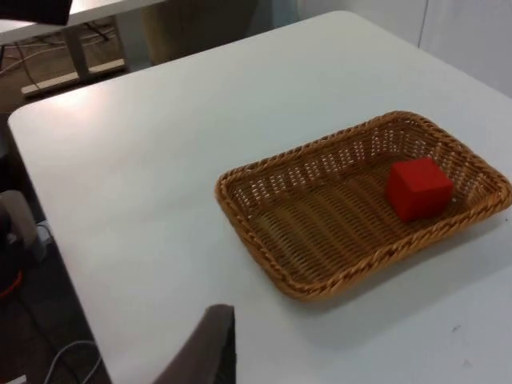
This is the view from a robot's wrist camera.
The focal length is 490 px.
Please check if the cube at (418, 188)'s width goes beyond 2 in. yes
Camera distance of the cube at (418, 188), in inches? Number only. 20.8
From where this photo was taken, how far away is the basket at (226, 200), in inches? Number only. 20.6
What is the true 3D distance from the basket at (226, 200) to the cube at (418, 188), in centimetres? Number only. 20.7
